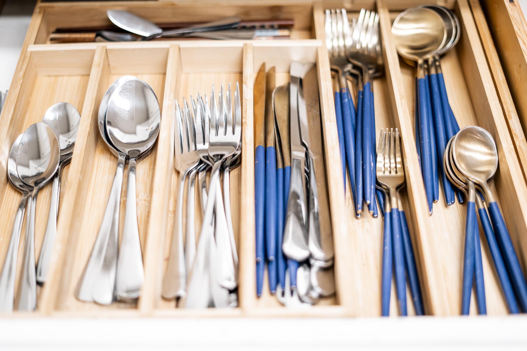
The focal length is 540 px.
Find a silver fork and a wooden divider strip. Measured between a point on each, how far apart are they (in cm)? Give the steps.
Silver fork: pixel (218, 153), depth: about 44.9 cm
Wooden divider strip: pixel (161, 188), depth: about 42.0 cm
Difference across the image: about 5.1 cm
Depth difference = 44.9 - 42.0 = 2.9 cm
Straight-line distance = sqrt(difference across the image^2 + depth difference^2) = sqrt(5.1^2 + 2.9^2) = 5.9 cm
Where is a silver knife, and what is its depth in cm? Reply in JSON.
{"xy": [296, 182], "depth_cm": 43.2}
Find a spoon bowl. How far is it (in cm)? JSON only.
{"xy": [418, 33], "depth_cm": 51.9}
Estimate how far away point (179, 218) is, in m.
0.426
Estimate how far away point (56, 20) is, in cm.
53.6
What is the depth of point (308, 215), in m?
0.424
